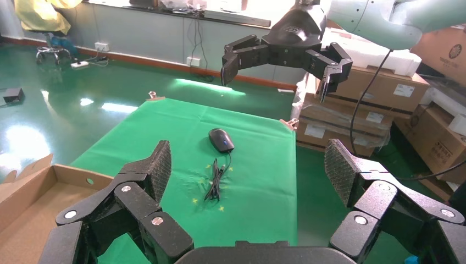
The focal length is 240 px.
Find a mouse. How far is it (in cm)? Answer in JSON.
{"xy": [222, 139], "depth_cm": 73.4}
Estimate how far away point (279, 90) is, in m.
2.965
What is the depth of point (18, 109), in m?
2.142
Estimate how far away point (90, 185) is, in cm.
55.8
